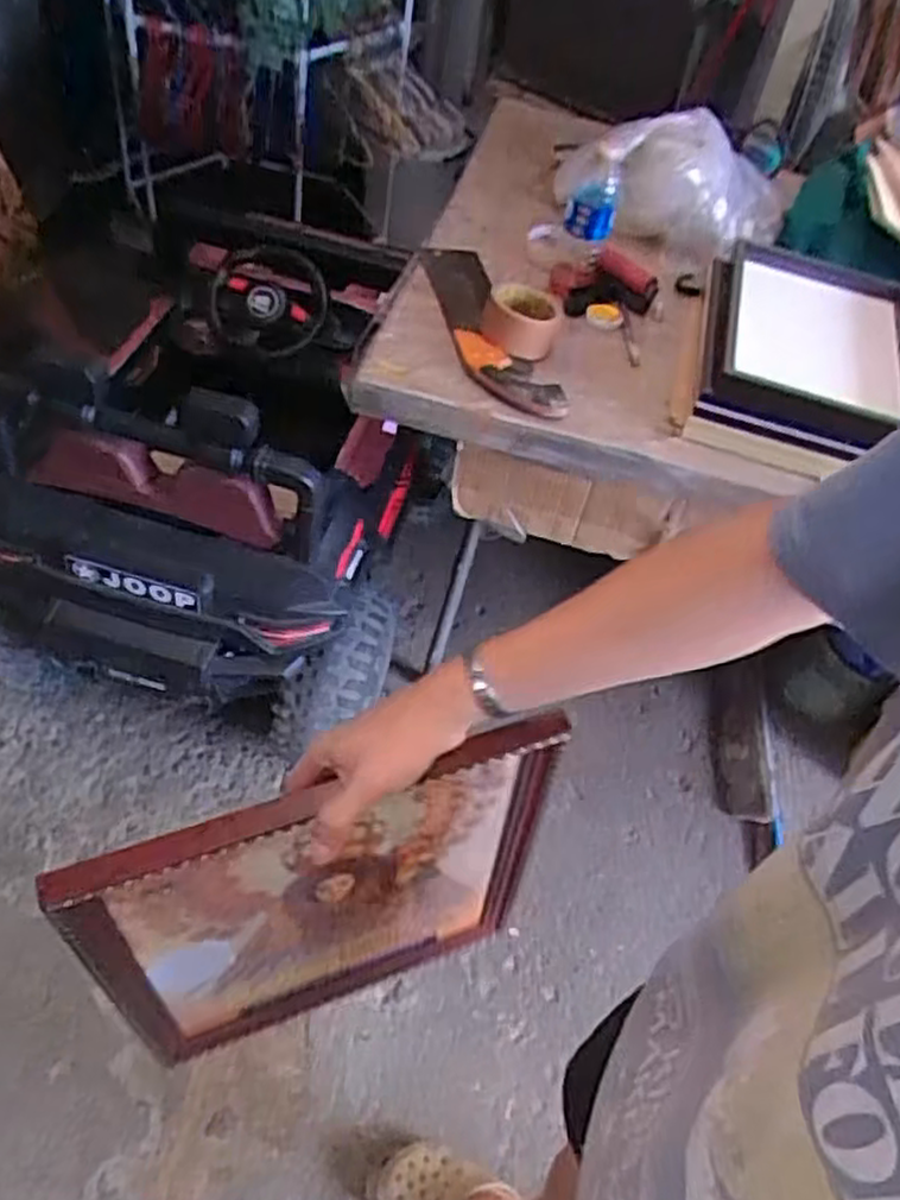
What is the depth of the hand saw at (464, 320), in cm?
109.0
